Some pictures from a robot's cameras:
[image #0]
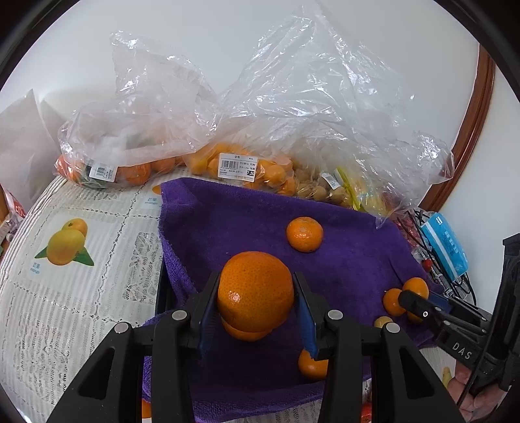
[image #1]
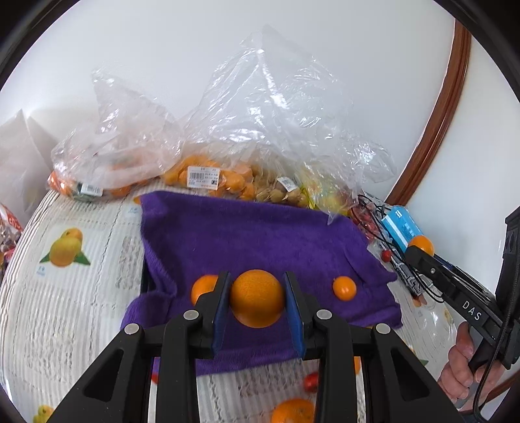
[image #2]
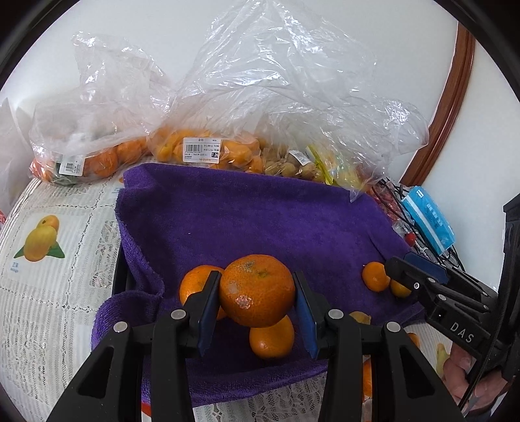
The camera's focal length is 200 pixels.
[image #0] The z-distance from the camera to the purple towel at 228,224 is 8.7 inches.
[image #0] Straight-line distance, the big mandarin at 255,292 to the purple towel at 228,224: 5.4 inches.
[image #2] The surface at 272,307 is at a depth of 3.6 inches.
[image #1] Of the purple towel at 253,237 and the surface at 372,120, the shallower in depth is the purple towel at 253,237.
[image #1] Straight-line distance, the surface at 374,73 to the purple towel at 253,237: 19.1 inches.
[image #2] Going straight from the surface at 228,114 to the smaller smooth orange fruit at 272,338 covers 9.4 inches.
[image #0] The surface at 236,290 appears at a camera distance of 3.6 inches.
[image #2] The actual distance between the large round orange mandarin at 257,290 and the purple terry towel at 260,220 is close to 5.6 inches.
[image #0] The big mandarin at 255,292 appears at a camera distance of 3.5 inches.
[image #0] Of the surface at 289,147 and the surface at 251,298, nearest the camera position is the surface at 251,298.
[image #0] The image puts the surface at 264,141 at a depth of 9.6 inches.
